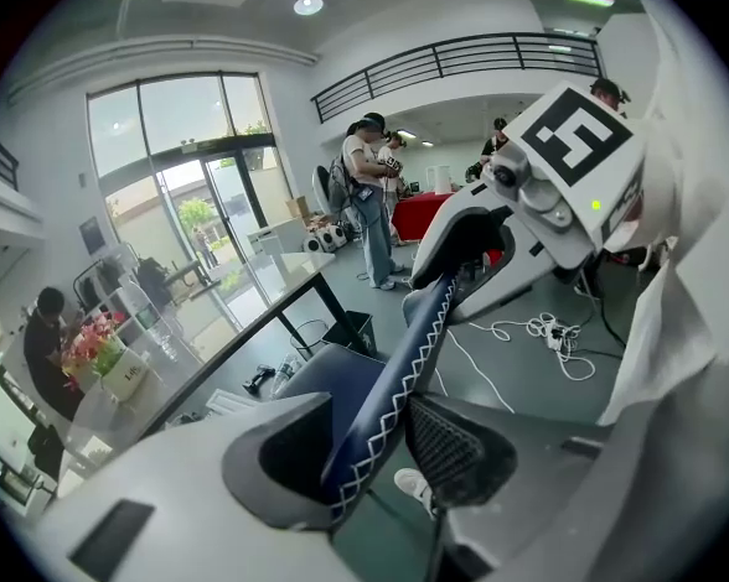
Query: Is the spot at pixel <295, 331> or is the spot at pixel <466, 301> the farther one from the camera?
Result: the spot at pixel <295, 331>
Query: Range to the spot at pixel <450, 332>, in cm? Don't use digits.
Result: one hundred fifteen centimetres
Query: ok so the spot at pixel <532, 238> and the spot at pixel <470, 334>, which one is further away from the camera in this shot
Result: the spot at pixel <470, 334>
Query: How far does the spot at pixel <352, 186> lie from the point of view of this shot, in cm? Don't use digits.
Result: one hundred forty-five centimetres
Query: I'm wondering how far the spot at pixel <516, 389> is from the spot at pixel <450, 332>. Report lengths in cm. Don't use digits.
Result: fifty-three centimetres
